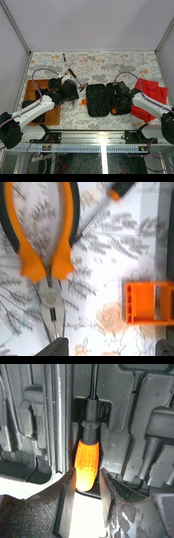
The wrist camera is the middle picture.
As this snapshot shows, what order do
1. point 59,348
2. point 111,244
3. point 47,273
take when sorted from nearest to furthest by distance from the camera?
point 59,348 < point 47,273 < point 111,244

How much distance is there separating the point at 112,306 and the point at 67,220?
8.1cm

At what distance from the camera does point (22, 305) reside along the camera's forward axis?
0.236 metres

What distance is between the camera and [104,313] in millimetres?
249

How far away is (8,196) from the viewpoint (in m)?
0.216

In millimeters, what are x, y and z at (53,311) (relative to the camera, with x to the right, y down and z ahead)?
(-25, 33, 225)

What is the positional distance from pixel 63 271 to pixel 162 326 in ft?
0.349

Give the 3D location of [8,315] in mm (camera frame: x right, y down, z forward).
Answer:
(-61, 37, 235)

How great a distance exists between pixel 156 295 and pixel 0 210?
5.50 inches

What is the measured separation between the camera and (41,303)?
0.738 ft

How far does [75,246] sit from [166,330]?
0.107 m

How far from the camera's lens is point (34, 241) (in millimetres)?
235

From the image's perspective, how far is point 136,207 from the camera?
0.248 m

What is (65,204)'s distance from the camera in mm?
222

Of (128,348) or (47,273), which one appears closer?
(47,273)

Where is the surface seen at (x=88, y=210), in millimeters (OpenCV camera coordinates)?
(2, -45, 241)

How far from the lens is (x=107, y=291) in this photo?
9.75 inches

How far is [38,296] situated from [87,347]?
62 millimetres

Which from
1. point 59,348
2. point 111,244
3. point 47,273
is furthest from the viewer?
point 111,244

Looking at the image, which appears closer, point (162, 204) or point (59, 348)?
point (59, 348)

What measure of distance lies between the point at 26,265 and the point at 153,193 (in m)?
0.120

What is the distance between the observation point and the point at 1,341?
0.771 feet
